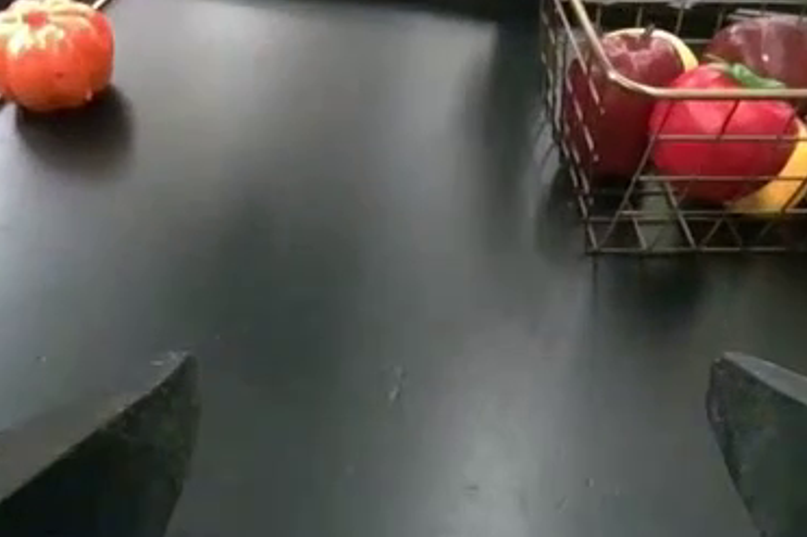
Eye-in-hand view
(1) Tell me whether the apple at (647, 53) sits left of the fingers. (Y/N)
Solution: N.
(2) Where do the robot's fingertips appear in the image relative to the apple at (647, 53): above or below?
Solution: Below.
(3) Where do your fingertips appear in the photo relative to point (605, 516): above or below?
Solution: Above.
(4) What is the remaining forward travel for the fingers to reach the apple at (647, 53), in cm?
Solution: 30.1
